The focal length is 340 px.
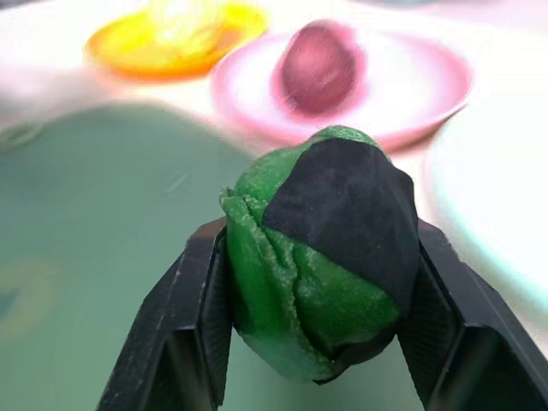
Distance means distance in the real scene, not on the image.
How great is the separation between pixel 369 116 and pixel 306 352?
0.701 feet

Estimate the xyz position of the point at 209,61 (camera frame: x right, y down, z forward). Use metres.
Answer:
(-0.057, -0.137, 0.320)

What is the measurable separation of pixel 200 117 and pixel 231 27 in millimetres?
172

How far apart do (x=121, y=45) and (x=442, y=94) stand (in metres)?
0.345

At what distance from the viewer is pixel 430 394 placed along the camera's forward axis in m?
0.064

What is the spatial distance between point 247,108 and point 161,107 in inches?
3.02

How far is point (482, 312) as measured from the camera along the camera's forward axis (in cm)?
5.9

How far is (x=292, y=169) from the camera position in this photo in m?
0.069

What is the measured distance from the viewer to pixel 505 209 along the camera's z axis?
0.556ft

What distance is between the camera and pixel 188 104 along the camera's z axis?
28.4 cm

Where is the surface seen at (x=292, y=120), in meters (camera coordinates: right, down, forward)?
(0.017, -0.063, 0.252)

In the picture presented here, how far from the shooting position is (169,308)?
0.197ft

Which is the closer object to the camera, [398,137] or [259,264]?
[259,264]

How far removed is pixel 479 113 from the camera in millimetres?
218

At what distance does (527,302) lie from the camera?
0.130 metres

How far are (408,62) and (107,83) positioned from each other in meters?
0.283

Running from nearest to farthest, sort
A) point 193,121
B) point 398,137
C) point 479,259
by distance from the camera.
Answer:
point 479,259, point 398,137, point 193,121

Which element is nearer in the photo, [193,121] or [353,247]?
[353,247]

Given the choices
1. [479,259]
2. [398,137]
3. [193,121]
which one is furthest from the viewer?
[193,121]

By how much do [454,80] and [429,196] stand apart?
0.401 ft

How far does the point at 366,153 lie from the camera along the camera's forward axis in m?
0.068

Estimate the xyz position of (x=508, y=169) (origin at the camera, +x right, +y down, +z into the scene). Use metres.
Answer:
(0.136, -0.020, 0.189)

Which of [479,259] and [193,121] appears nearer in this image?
[479,259]
